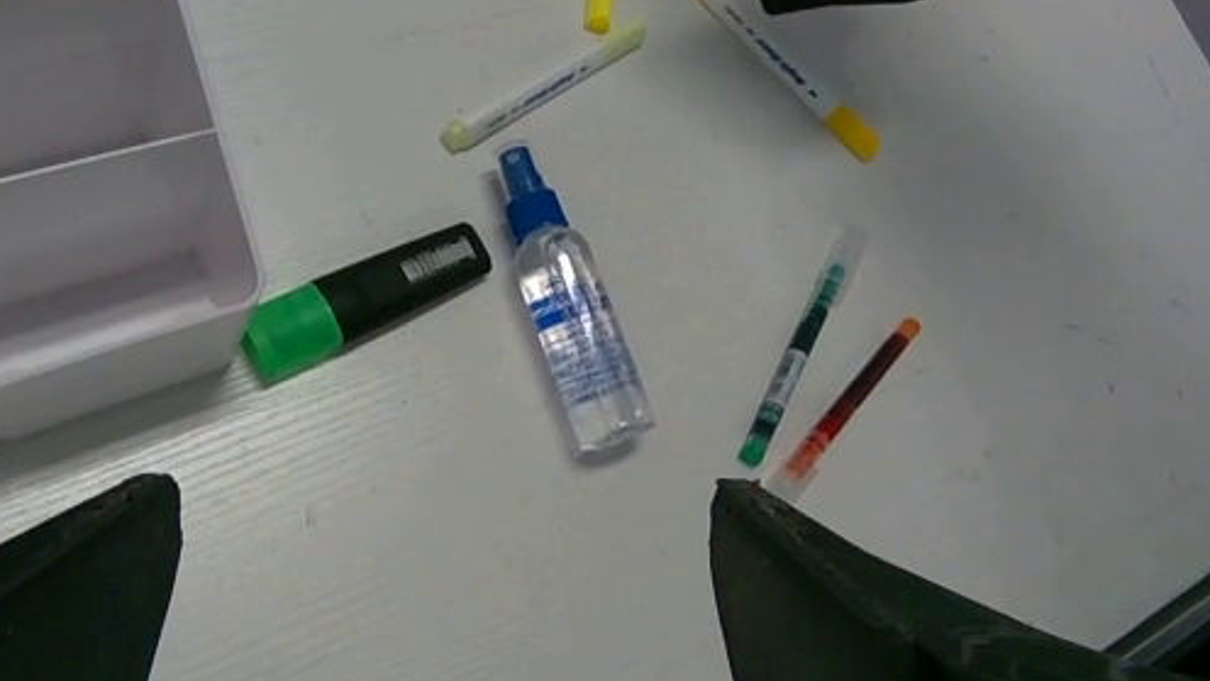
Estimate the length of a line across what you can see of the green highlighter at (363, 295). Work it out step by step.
Physical span ≈ 2.7 cm
Edges: (351, 266), (379, 331)
Span in the image = sqrt((379 - 351)^2 + (331 - 266)^2) = 71 px
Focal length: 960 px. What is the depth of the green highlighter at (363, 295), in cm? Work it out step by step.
Distance = focal length * physical span / span in the image = 960 * 2.7 / 71 = 36.5 cm
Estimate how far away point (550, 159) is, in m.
0.43
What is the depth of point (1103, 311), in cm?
51.6
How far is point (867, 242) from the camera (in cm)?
47.4
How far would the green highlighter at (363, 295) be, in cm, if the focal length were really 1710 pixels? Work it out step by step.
Distance = focal length * physical span / span in the image = 1710 * 2.7 / 71 = 65.0 cm
